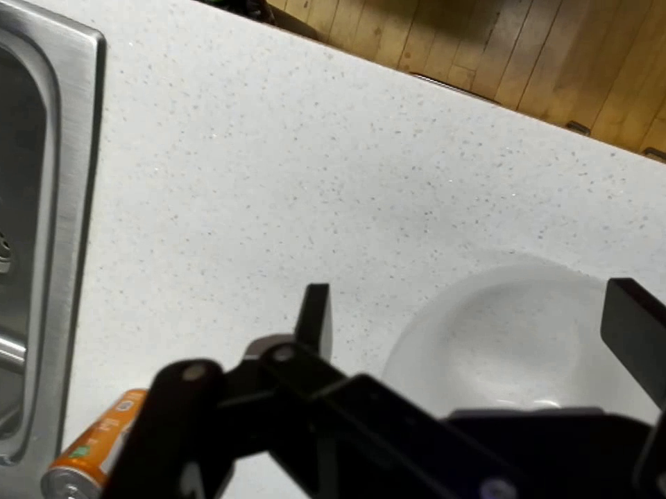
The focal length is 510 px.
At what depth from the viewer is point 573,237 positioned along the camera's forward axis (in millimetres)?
367

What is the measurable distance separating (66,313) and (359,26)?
94.0 centimetres

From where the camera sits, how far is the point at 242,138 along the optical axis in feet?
1.306

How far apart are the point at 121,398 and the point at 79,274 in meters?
0.122

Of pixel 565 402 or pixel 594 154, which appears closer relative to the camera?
pixel 594 154

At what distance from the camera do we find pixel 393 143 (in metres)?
0.373

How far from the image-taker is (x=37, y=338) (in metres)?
0.503

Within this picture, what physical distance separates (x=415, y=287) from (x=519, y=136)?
5.56 inches

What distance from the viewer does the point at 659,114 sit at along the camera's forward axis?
1.081 m

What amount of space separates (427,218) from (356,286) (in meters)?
0.083

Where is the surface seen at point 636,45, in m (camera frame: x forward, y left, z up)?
(1.045, -0.657, 0.443)

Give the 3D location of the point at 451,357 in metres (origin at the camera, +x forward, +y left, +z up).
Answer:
(0.423, -0.101, -0.092)

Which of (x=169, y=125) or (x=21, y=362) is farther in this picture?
(x=21, y=362)

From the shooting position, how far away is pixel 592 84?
1.091 metres

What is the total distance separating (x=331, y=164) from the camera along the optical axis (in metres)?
0.389

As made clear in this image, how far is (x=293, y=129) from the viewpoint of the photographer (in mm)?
386

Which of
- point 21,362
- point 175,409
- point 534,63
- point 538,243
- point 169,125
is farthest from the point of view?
point 534,63
